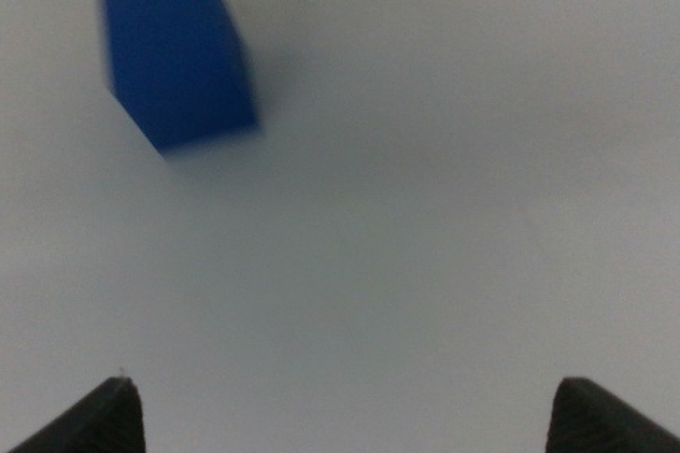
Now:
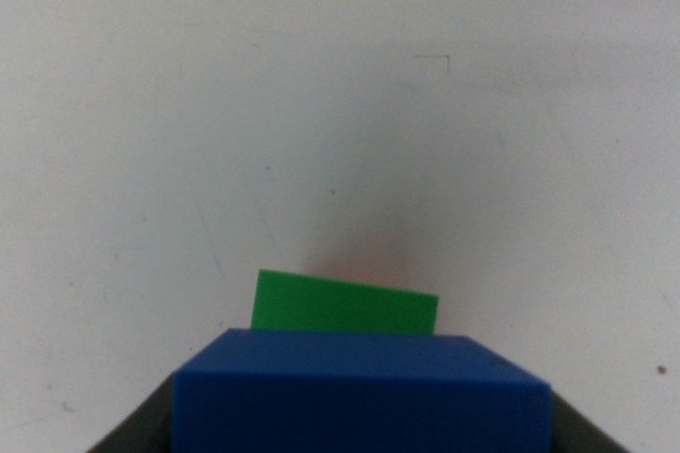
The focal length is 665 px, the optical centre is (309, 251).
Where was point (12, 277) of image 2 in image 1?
out of view
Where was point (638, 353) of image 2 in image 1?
out of view
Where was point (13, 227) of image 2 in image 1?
out of view
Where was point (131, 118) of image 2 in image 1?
out of view
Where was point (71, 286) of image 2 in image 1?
out of view
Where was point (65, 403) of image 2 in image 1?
out of view
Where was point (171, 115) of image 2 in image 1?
out of view
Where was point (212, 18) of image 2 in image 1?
out of view
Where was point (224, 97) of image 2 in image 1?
out of view
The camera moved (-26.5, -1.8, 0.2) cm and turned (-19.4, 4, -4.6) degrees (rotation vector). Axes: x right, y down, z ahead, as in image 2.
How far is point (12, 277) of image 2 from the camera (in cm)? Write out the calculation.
In image 1: out of view, so can't triangulate
Depth ~ 28.7 cm
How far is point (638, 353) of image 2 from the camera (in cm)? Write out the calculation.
In image 1: out of view, so can't triangulate
Depth ~ 27.6 cm
